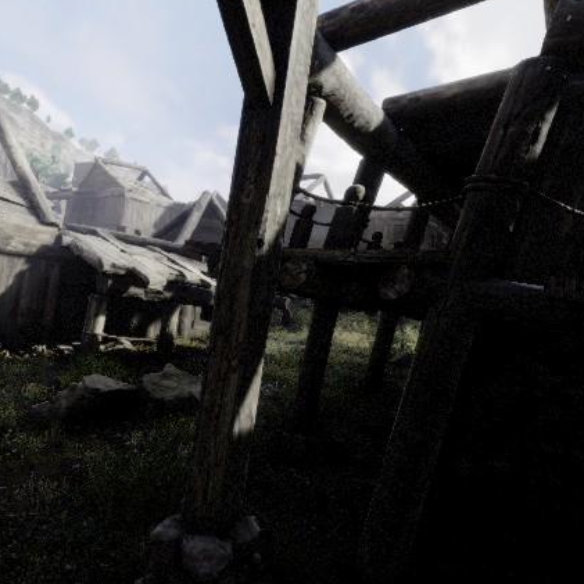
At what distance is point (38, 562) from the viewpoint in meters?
3.57

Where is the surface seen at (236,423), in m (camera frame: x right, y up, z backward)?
(-0.35, -0.82, -2.68)

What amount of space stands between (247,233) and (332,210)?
1079 inches

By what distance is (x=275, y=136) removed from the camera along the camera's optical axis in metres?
2.72

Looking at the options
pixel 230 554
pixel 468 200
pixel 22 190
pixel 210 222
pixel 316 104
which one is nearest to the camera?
pixel 230 554

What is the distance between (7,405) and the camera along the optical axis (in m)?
6.99

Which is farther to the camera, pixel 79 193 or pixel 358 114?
pixel 79 193

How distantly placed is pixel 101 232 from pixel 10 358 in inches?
182

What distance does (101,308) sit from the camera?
10376 millimetres

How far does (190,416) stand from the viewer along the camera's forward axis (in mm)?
7997

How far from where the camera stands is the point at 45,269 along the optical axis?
11.3 meters

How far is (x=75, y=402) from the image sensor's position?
684 centimetres

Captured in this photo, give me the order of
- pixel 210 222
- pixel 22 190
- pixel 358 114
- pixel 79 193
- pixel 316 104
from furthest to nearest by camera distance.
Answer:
pixel 79 193
pixel 210 222
pixel 22 190
pixel 358 114
pixel 316 104

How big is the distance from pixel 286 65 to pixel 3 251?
1040cm

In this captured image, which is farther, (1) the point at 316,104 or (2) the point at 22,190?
(2) the point at 22,190

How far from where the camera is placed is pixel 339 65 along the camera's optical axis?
5.08 metres

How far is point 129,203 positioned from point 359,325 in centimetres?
2439

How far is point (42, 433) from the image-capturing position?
6.39 meters

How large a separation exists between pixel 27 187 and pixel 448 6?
11.5 metres

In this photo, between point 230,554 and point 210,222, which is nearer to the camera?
point 230,554

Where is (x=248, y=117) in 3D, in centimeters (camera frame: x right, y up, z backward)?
(-28, 107, -280)

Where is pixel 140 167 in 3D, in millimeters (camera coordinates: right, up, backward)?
(-14439, 11738, -41991)

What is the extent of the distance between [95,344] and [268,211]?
357 inches
